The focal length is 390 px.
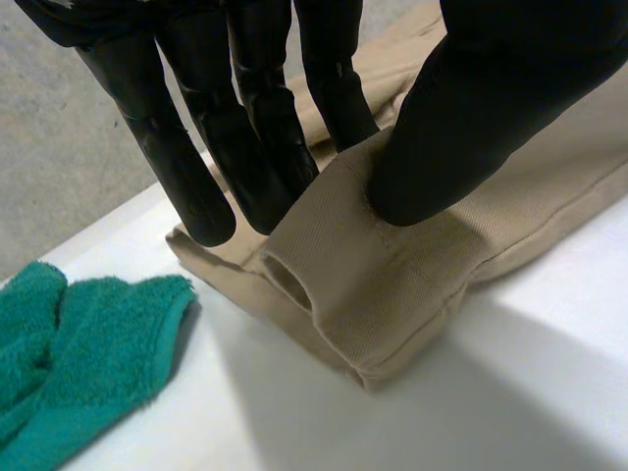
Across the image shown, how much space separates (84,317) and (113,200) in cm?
42.5

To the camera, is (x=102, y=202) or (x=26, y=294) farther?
(x=102, y=202)

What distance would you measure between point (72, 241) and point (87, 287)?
0.345 meters

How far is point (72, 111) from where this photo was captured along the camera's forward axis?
53.1 centimetres

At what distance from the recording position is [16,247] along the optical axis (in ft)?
1.797

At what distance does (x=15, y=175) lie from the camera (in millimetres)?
524

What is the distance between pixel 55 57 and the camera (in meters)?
0.506

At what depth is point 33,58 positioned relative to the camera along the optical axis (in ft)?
1.632

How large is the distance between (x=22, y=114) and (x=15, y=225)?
0.154 meters

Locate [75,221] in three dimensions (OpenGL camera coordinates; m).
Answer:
(-0.358, 0.026, -0.571)

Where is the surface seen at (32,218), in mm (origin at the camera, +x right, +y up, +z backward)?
(-404, 29, -547)

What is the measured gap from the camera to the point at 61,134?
534 millimetres

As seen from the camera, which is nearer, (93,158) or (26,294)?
(26,294)

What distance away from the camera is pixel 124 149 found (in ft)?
1.877

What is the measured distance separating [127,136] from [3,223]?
0.677ft

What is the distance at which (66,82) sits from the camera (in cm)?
51.9
